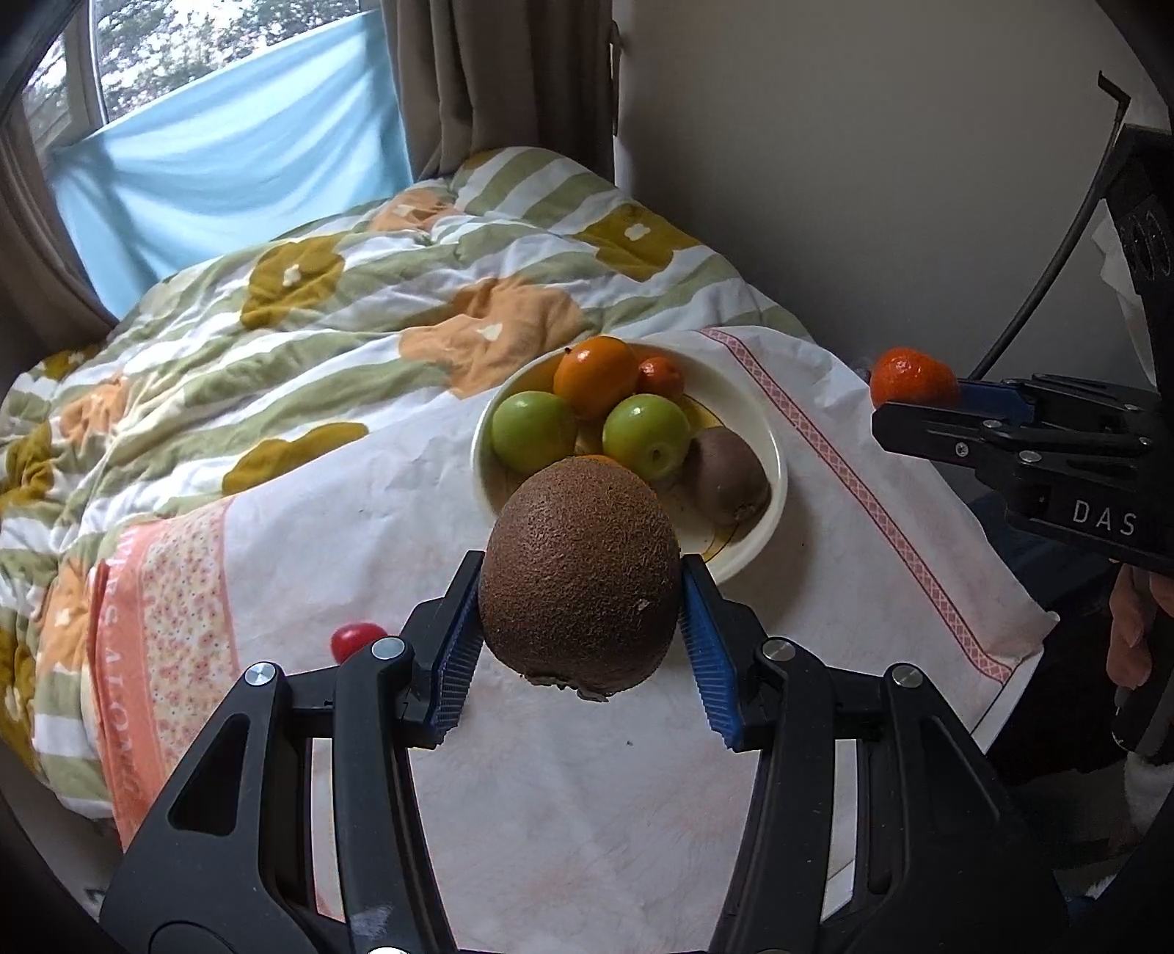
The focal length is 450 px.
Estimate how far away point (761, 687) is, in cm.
7.0
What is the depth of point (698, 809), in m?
0.177
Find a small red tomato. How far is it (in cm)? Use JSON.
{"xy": [348, 637], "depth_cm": 20.9}
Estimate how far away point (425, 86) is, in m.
0.794
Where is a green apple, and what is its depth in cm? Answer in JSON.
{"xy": [646, 432], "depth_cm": 26.1}
